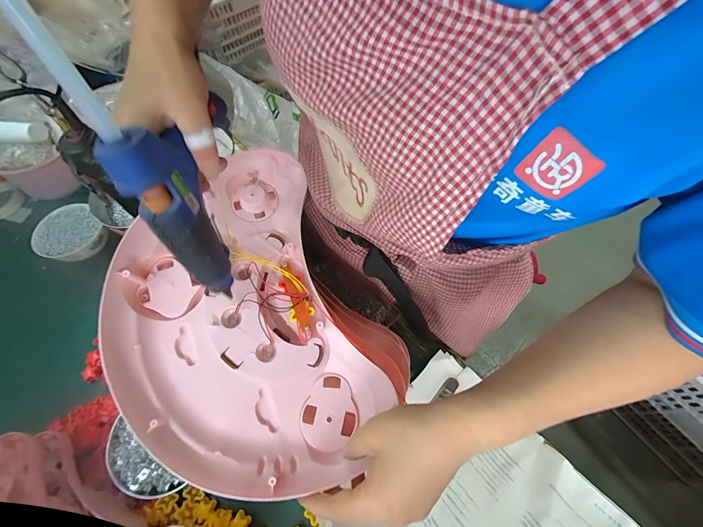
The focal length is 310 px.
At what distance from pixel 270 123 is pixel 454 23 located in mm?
968

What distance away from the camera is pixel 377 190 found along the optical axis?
0.221 metres

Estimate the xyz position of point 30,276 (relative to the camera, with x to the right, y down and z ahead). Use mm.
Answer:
(-634, 25, 616)

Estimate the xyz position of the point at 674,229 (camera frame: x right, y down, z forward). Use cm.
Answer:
(18.6, -1.9, 17.9)

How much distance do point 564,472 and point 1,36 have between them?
1.286 metres

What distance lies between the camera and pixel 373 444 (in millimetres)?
231

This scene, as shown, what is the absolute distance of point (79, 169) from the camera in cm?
35.2

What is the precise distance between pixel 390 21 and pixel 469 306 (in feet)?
1.019

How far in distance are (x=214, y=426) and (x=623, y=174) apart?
1.104 feet

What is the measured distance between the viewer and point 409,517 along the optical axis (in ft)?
0.708

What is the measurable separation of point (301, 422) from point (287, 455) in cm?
2.9

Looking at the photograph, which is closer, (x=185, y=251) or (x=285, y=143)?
(x=185, y=251)

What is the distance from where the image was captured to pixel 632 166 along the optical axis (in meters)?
0.121

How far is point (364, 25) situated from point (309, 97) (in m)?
0.062

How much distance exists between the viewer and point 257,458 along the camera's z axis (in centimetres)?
27.9

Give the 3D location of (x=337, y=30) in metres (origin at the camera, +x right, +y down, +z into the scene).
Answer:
(-0.007, -0.120, 0.160)

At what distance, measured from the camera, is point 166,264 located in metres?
0.347

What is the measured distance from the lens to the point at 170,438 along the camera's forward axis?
0.270 metres

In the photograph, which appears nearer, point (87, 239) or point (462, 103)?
point (462, 103)

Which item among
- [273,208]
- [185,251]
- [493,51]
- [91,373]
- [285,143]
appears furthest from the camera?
[285,143]

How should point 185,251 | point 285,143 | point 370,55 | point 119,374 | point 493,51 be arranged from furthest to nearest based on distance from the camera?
point 285,143 → point 119,374 → point 185,251 → point 370,55 → point 493,51

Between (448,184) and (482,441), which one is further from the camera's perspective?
(482,441)

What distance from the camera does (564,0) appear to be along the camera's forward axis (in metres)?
0.110
